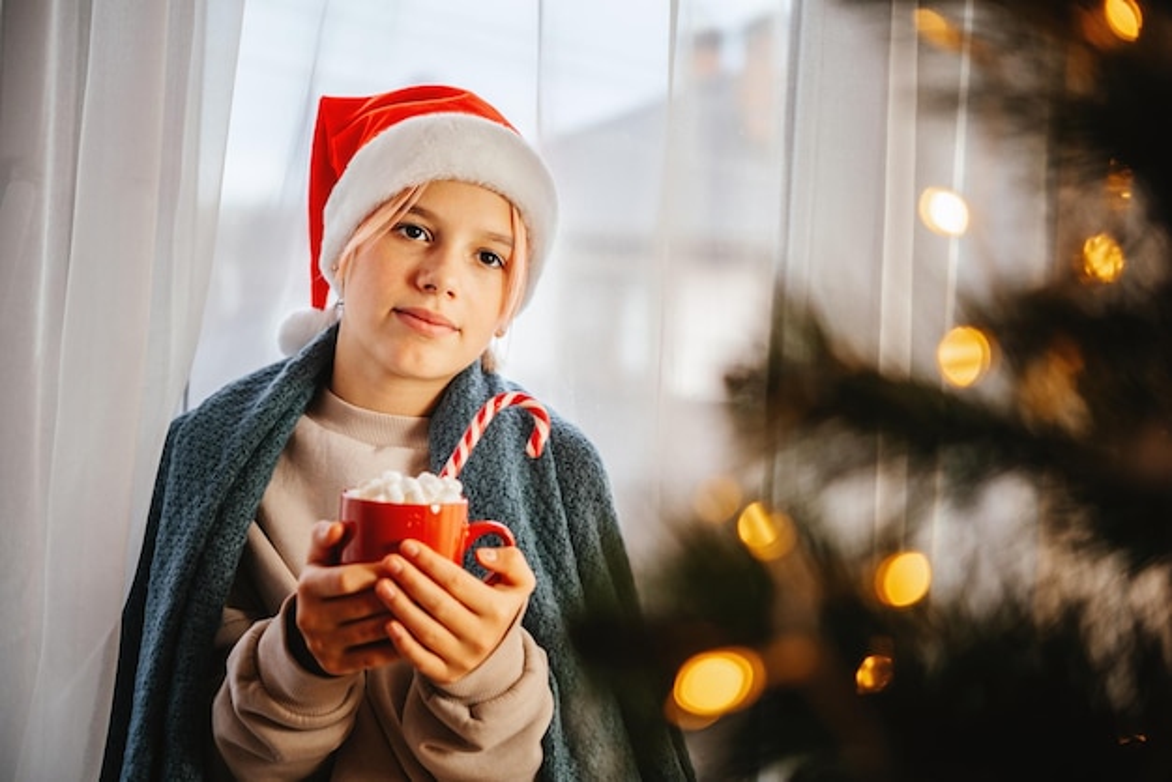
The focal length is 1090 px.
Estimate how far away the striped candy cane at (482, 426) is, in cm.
109.9
